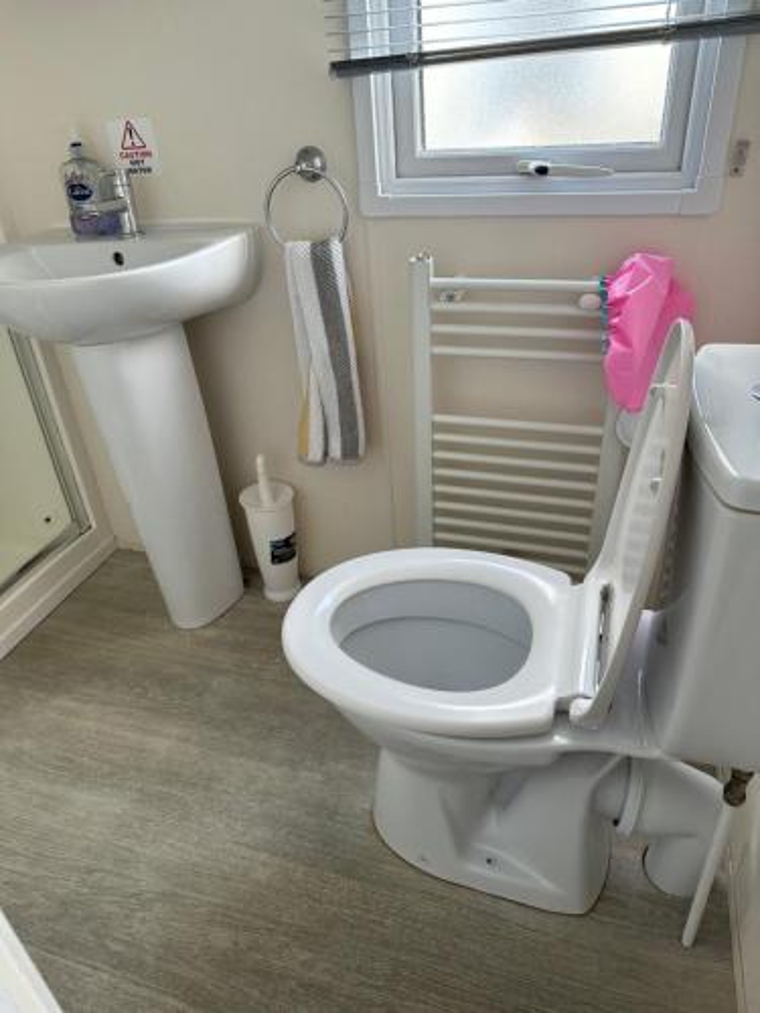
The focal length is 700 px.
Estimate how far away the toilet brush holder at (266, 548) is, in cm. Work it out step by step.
Endpoints: (274, 480), (282, 602)
Physical size ≈ 31.7 cm
Size in the image = √((282 − 274)² + (602 − 480)²) = 122 px
Depth = focal length × physical size ÷ size in the image = 700 × 31.7 ÷ 122 = 181.9 cm
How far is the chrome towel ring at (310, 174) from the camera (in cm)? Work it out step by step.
Endpoints: (315, 146), (277, 244)
Physical size ≈ 21.2 cm
Size in the image = √((315 − 277)² + (244 − 146)²) = 105 px
Depth = focal length × physical size ÷ size in the image = 700 × 21.2 ÷ 105 = 141.3 cm
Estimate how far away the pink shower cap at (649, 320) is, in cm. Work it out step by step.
Endpoints: (637, 253), (635, 413)
Physical size ≈ 28.4 cm
Size in the image = √((637 − 635)² + (413 − 253)²) = 160 px
Depth = focal length × physical size ÷ size in the image = 700 × 28.4 ÷ 160 = 124.2 cm
